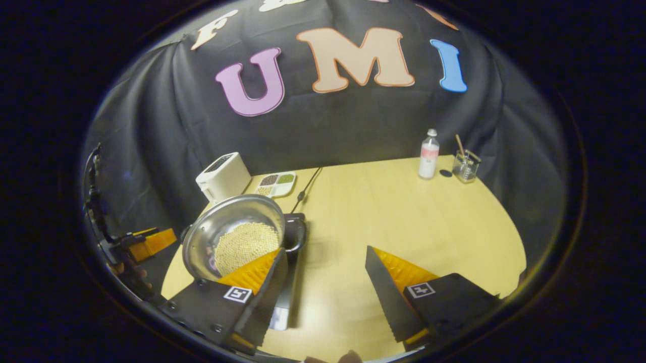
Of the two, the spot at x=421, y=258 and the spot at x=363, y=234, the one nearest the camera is the spot at x=421, y=258.
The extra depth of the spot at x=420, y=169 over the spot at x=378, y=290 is forty centimetres.
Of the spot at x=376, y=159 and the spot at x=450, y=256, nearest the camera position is the spot at x=450, y=256.
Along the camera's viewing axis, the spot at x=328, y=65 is thirty-eight centimetres out.
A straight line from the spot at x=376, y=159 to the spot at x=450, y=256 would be fifty-one centimetres long.
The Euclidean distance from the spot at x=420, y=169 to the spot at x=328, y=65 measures fifty-one centimetres.
